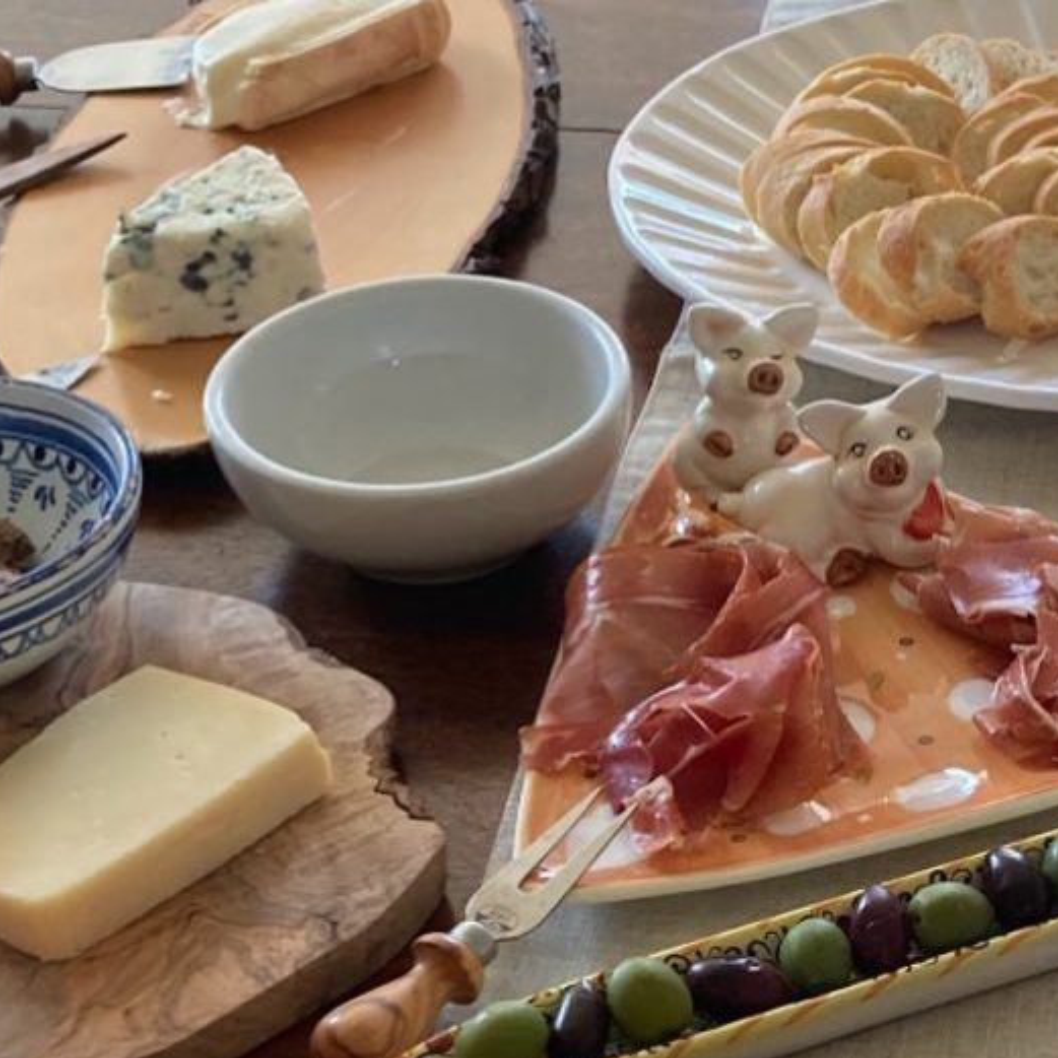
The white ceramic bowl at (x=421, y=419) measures 13 cm across.
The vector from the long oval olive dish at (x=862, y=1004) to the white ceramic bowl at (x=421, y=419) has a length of 31 cm.
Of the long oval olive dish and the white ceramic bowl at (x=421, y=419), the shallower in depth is the long oval olive dish.
